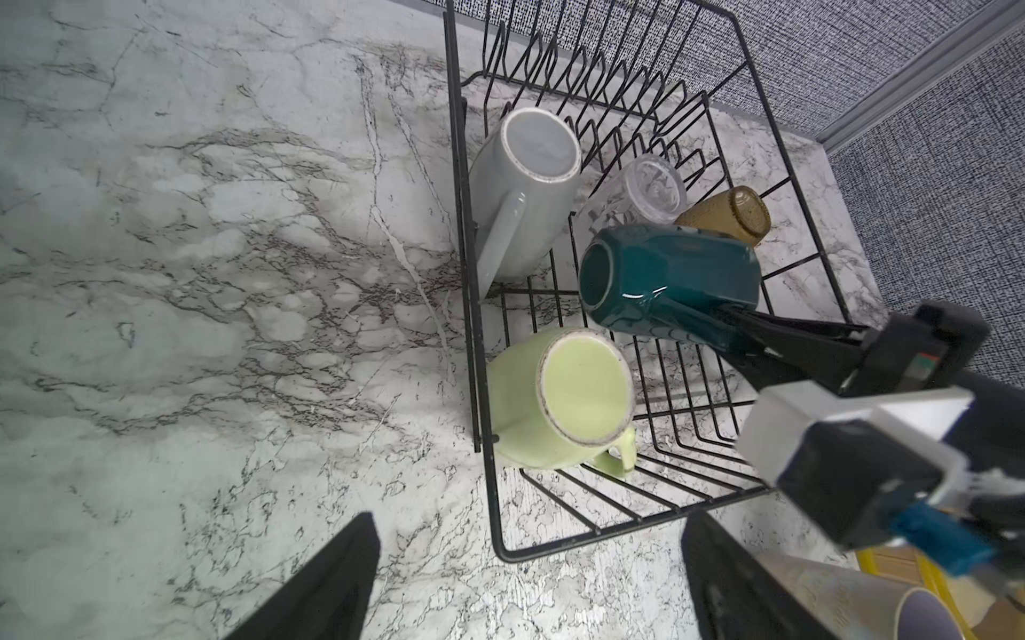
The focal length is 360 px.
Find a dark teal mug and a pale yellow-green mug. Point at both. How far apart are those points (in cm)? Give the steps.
Dark teal mug: pixel (660, 276), depth ≈ 20.3 cm
Pale yellow-green mug: pixel (560, 381), depth ≈ 16.8 cm
Offset in the image plane ≈ 7.8 cm
Depth offset = 20.3 − 16.8 = 3.5 cm
Distance = √(offset in the image plane² + depth offset²) = √(7.8² + 3.5²) = 8.5 cm
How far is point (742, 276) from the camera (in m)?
0.21
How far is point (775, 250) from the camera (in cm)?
49.5
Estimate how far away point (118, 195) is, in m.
0.24
